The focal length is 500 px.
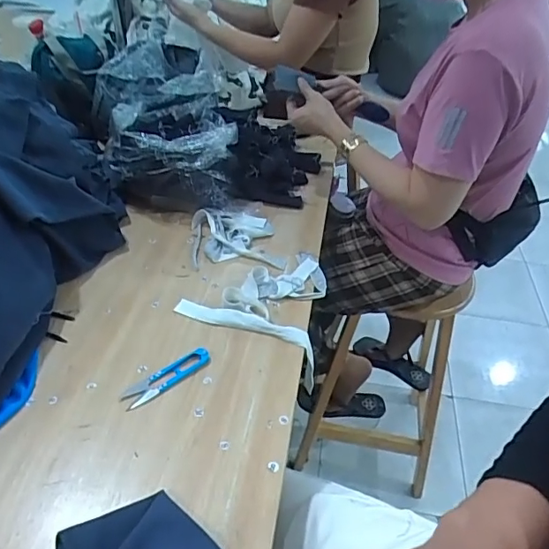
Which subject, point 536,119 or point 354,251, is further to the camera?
point 354,251

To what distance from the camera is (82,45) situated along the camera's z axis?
109.6 cm

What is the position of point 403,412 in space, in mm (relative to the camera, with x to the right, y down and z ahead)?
(413, 442, 1591)

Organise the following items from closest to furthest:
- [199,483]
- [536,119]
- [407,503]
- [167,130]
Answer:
[199,483] → [536,119] → [167,130] → [407,503]

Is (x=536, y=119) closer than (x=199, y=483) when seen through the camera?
No

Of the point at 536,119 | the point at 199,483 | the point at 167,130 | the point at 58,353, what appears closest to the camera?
the point at 199,483

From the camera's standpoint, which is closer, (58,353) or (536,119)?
(58,353)

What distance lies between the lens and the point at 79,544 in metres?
0.464

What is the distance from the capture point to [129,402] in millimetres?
597

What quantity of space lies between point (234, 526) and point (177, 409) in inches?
6.15

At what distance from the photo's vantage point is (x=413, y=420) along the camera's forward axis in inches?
62.64

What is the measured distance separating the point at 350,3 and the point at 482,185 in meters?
0.628

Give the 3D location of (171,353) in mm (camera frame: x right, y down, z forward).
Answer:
(-137, 105, 662)

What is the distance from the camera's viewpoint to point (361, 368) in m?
1.263

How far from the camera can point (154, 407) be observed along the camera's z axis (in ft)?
1.958

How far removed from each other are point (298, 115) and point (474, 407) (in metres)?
1.170

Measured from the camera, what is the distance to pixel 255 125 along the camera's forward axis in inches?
42.66

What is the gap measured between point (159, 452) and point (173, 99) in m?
0.694

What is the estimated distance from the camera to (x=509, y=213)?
2.783ft

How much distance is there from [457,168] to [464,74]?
125 mm

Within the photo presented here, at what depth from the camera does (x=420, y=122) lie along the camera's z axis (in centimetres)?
77.0

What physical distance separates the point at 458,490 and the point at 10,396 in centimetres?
121.3

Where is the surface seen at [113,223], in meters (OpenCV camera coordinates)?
(-0.262, -0.083, 0.811)
